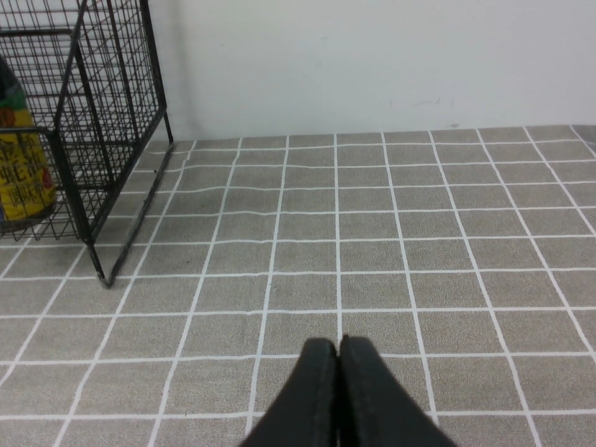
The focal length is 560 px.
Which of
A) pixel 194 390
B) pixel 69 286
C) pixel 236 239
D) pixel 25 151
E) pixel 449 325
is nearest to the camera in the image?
pixel 194 390

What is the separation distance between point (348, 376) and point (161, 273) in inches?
13.08

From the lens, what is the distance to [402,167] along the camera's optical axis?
521mm

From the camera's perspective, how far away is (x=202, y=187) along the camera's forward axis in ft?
1.679

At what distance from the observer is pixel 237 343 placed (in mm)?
346

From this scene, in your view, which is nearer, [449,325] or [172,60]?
[449,325]

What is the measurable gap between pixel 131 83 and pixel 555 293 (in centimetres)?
40.4

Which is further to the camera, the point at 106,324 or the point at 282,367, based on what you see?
the point at 106,324

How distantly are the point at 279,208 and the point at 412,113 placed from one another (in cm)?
19.4

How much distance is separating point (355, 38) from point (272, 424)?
0.498 metres

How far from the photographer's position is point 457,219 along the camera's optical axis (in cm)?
44.5

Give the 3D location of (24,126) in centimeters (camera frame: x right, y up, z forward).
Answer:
(-16.0, 5.6, 33.8)

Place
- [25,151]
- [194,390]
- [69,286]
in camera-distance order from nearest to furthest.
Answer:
[194,390] → [25,151] → [69,286]

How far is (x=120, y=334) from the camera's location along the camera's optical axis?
0.360 meters

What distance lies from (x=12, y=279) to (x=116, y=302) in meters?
0.088

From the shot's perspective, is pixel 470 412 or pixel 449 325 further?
pixel 449 325

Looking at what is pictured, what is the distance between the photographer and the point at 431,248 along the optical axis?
1.360 feet

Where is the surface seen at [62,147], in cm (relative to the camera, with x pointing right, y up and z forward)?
(-14.0, 4.5, 34.4)

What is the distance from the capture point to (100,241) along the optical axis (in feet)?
1.464

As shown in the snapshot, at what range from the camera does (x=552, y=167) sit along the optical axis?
1.655 feet

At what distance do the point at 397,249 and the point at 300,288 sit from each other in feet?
0.273

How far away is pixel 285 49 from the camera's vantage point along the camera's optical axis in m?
0.542

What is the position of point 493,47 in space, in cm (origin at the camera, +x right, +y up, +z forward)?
(18.6, 16.7, 53.2)
